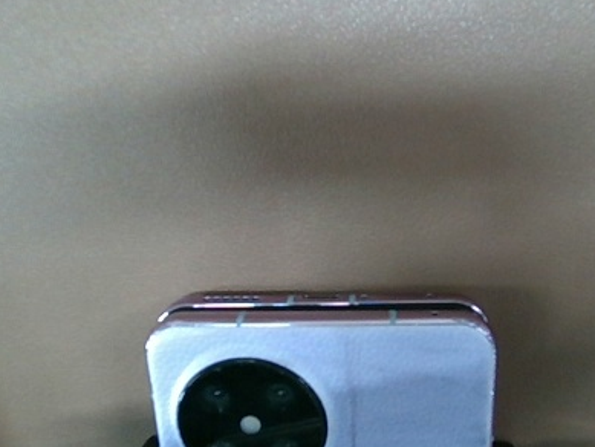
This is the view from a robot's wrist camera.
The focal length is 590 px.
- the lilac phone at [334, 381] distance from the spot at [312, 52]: 6.7cm
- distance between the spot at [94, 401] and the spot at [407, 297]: 8.4cm
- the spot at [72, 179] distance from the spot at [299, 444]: 7.6cm
